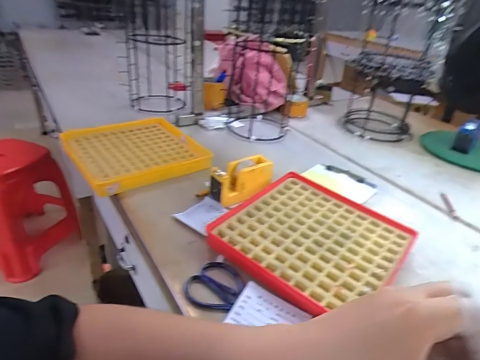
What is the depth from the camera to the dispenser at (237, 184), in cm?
67.7
